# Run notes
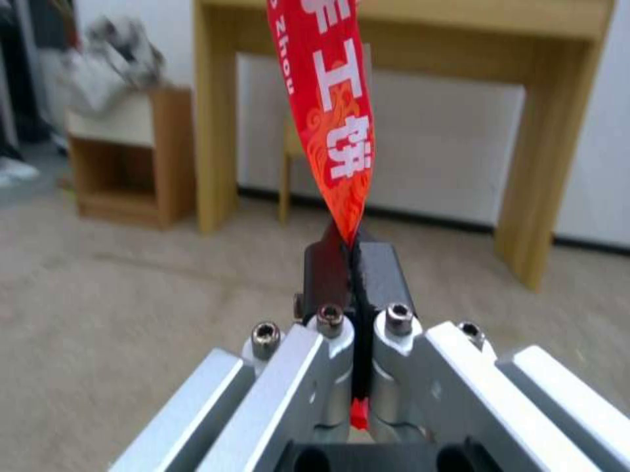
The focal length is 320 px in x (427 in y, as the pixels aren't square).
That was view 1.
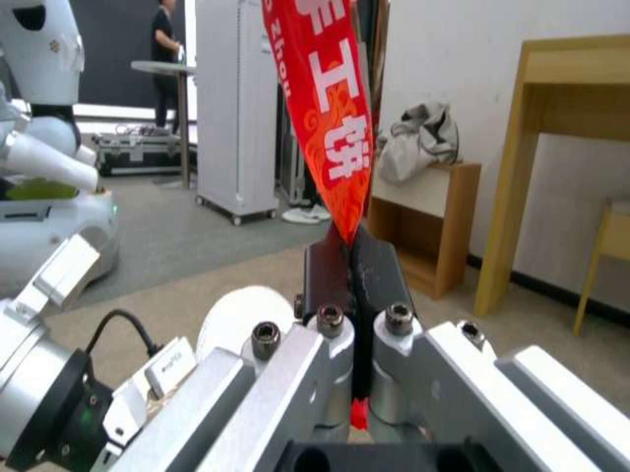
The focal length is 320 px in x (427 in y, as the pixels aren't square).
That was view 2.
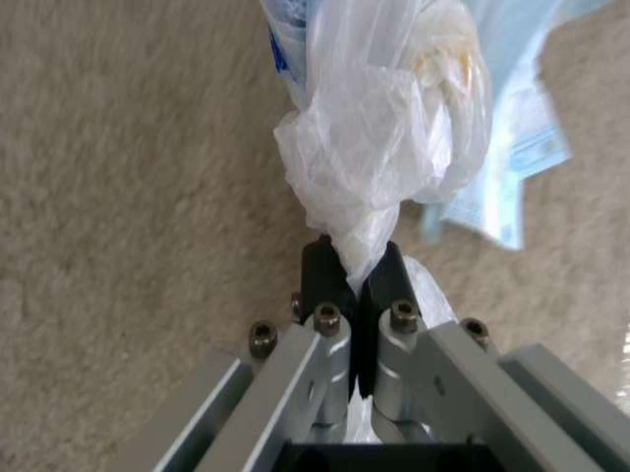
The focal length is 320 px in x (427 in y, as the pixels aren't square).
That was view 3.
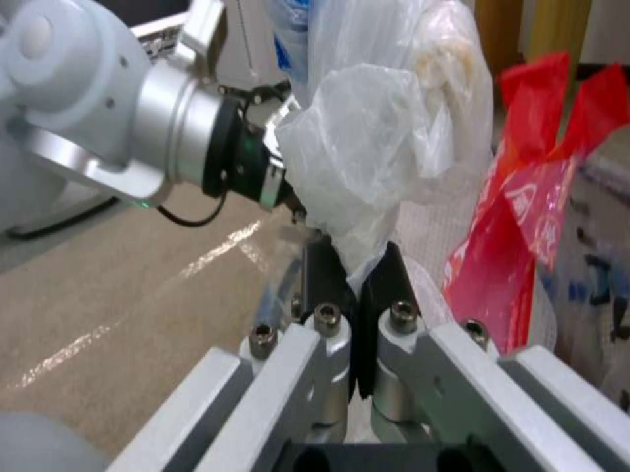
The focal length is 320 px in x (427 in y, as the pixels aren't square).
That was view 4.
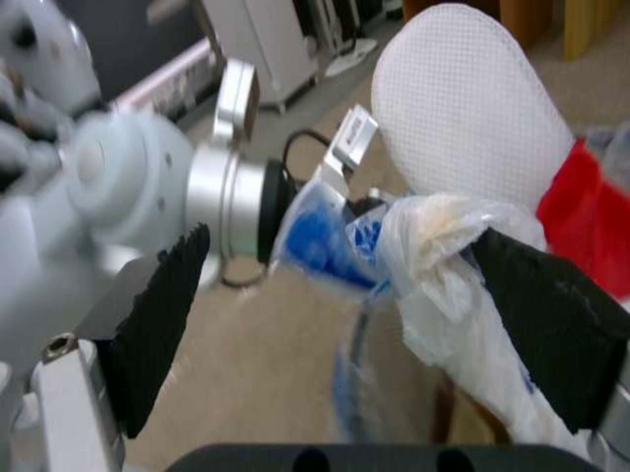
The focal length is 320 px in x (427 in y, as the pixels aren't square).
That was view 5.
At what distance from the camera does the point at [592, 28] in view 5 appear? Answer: 3.2 feet
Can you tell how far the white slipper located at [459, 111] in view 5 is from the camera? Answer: 0.8 feet
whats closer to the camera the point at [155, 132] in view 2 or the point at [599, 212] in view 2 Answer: The point at [599, 212] in view 2
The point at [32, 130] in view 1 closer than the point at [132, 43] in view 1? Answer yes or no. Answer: No
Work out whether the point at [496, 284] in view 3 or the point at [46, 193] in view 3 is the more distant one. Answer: The point at [496, 284] in view 3
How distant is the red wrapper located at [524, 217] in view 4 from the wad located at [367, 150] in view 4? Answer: 0.4 feet
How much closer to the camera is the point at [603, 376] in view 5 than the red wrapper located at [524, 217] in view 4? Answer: 0.4 feet
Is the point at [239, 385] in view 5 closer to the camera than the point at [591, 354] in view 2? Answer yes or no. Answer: Yes
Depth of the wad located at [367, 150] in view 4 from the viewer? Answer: 0.3 feet
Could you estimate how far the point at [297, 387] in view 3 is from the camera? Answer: 0.2 feet
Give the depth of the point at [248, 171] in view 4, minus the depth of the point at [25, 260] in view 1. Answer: -2.7 feet
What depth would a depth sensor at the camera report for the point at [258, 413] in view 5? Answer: 2.1 feet
